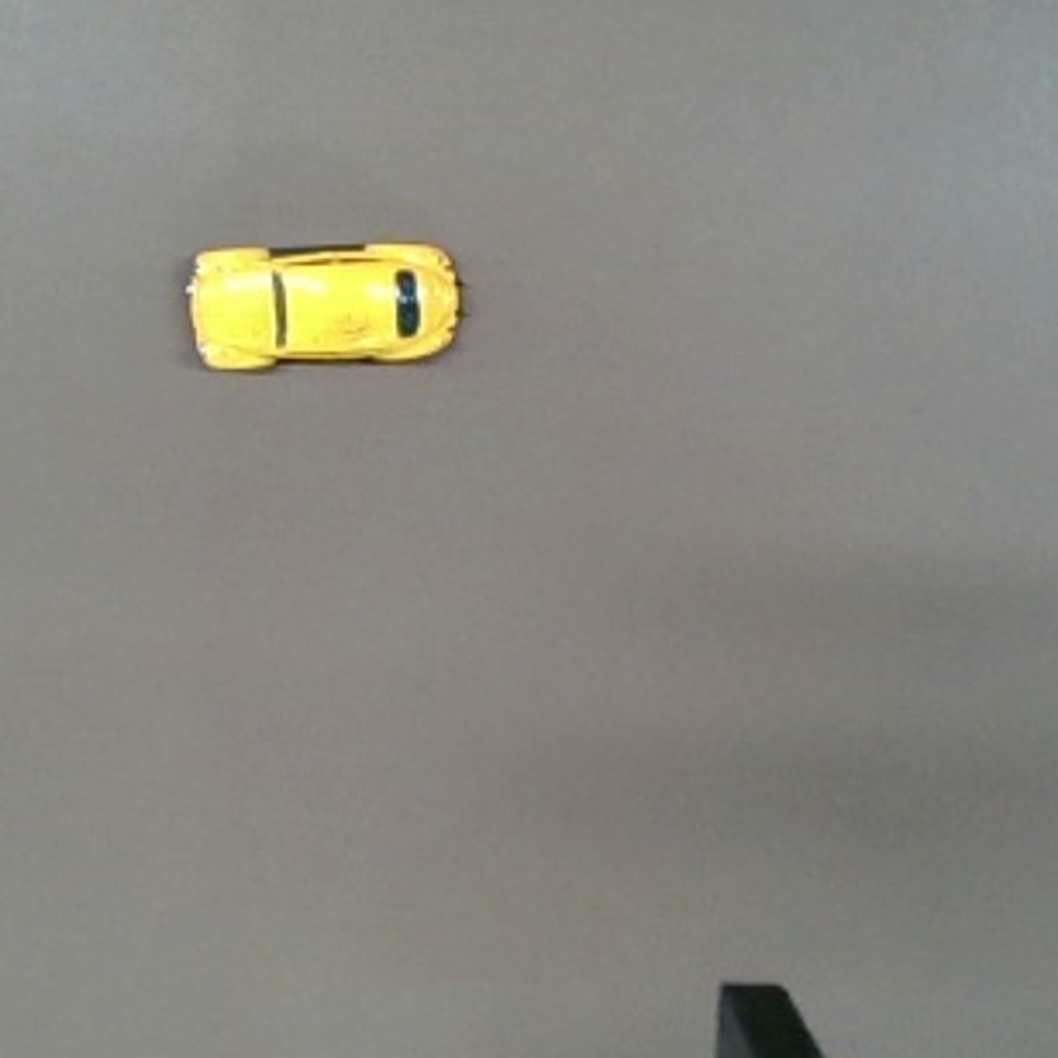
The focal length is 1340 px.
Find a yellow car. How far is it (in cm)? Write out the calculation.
Position in the image: (315, 298)
Opposite edges: (191, 308), (459, 301)
Span in the image = √((459 - 191)² + (308 - 301)²) = 268 px
True span ≈ 10.7 cm
Depth = focal length × true span / span in the image = 1340 × 10.7 / 268 = 53.5 cm
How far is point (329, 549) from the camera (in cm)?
57.5
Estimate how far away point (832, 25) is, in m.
0.53
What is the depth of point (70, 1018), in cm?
61.7
